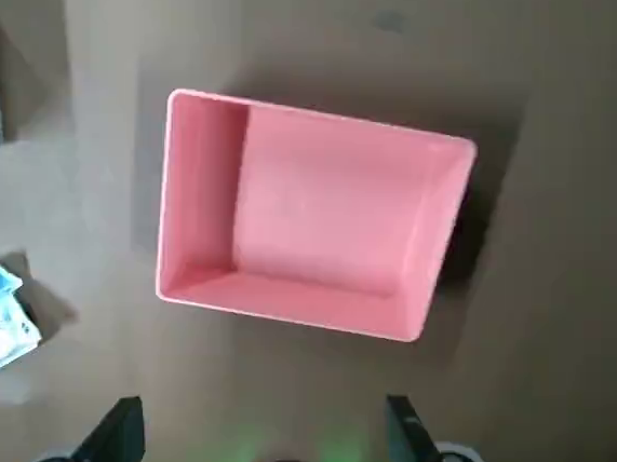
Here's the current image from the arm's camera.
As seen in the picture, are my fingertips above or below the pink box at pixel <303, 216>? below
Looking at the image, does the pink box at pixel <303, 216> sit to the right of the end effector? yes
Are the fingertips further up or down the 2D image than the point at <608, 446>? up
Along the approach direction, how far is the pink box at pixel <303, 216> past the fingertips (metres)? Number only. 0.416
